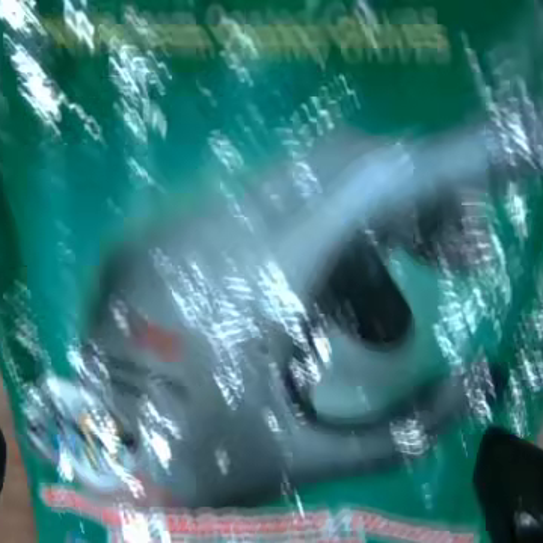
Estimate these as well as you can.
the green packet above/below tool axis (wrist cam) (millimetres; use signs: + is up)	+47
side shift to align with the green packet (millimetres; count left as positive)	-9
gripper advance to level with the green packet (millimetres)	16
